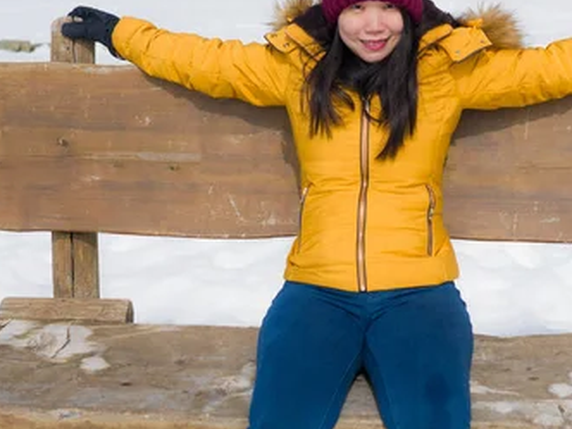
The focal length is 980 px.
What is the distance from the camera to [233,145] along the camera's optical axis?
3020 millimetres

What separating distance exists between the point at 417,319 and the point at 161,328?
77 centimetres

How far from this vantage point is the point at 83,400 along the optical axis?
2365mm

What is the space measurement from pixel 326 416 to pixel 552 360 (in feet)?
2.12

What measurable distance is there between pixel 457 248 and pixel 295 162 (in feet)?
7.87

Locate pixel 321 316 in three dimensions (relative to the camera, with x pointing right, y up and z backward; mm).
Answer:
(91, -260, -2511)

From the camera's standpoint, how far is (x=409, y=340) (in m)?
2.39

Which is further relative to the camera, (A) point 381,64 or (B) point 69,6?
(B) point 69,6

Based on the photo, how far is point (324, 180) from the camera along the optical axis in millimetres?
2703

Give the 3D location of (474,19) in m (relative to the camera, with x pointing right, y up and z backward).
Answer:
(0.54, 0.56, -2.75)

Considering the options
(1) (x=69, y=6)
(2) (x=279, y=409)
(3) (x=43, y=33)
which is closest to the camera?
(2) (x=279, y=409)

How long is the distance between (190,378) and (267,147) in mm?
834

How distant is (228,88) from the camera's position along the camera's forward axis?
9.29 ft

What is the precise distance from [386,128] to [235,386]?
2.63ft

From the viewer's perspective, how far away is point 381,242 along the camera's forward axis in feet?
8.52

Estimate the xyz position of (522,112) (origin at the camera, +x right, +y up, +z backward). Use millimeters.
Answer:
(712, 305, -2881)

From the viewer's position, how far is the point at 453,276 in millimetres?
2664

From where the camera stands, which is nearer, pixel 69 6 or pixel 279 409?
pixel 279 409

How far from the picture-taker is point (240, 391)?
2395 millimetres

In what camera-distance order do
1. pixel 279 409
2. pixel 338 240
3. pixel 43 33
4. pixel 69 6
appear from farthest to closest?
pixel 69 6
pixel 43 33
pixel 338 240
pixel 279 409

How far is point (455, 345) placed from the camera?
2378 mm

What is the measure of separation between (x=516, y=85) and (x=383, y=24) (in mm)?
409

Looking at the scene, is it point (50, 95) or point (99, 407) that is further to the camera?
point (50, 95)
